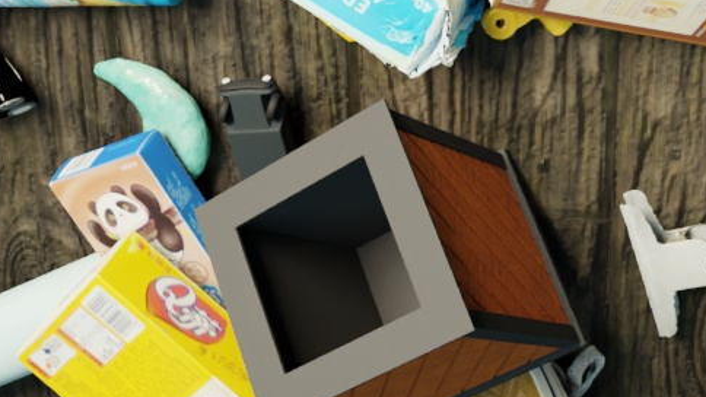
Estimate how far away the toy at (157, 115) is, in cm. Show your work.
Endpoints: (99, 62), (207, 163)
True span ≈ 10.3 cm
Span in the image = √((207 - 99)² + (163 - 62)²) = 148 px
Focal length ≈ 1340 px
Distance = focal length · true span / span in the image = 1340 · 10.3 / 148 = 93.3 cm
